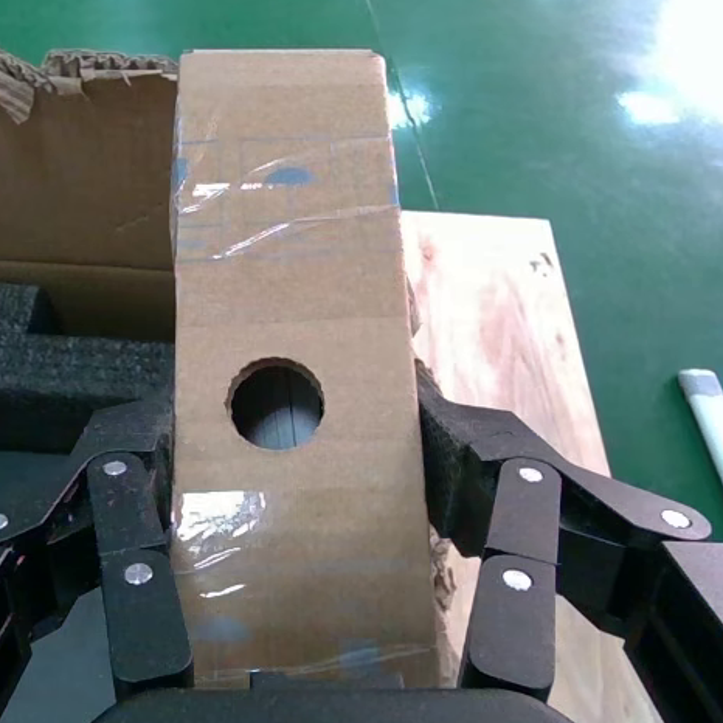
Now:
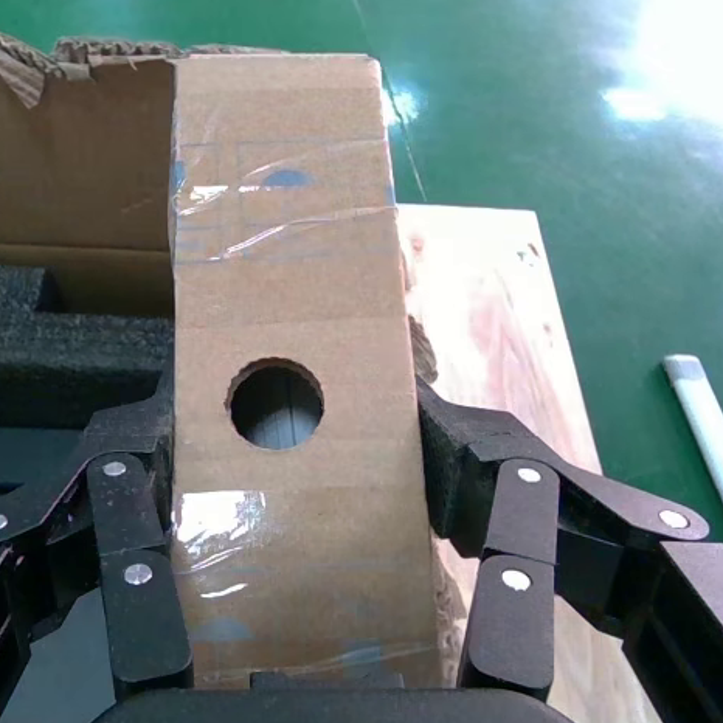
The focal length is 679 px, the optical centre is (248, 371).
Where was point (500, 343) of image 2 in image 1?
[511, 355]
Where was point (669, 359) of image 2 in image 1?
[685, 373]
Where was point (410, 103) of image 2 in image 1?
[422, 106]
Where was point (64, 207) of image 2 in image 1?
[58, 224]
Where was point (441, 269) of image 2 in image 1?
[452, 278]
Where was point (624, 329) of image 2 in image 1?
[639, 342]
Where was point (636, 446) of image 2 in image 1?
[649, 462]
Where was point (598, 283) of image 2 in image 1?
[612, 293]
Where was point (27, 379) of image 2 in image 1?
[17, 404]
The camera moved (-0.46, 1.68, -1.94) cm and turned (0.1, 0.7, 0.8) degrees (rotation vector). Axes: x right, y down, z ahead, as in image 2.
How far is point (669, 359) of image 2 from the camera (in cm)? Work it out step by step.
Match in image 1: (685, 373)
Lens distortion: small
With the camera's turn undone = (685, 373) rotated by (-0.1, -0.7, -0.8) degrees = (673, 368)
Parallax in y = 368 − 359 = 9 px, too small to triangulate
Depth by eye ≈ 127.4 cm
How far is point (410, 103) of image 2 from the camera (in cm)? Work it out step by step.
Match in image 1: (422, 106)
Lens distortion: small
With the camera's turn undone = (422, 106) rotated by (-0.1, -0.7, -0.8) degrees = (409, 106)
Parallax in y = 106 − 103 = 3 px, too small to triangulate
Depth by eye ≈ 154.3 cm
